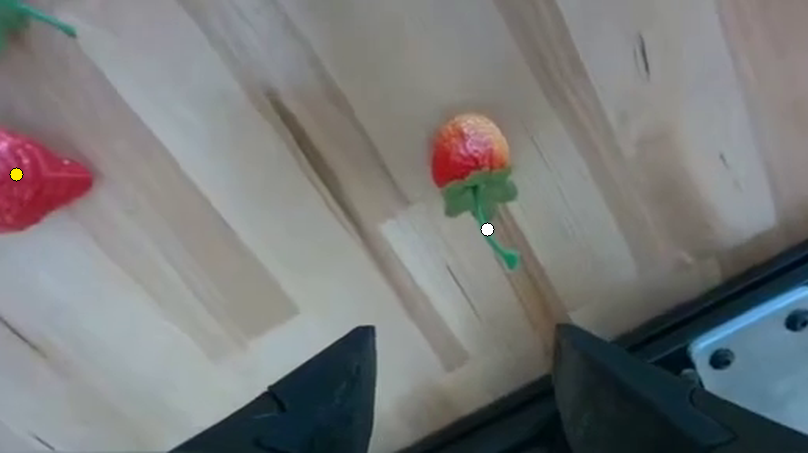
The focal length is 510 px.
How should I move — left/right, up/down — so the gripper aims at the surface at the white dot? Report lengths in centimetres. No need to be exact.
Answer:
1 right, 0 up
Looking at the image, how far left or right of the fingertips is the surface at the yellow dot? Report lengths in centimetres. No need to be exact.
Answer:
13 left
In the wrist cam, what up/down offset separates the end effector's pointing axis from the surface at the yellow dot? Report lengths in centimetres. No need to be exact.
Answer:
3 up
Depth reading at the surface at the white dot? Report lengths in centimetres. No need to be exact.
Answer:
18
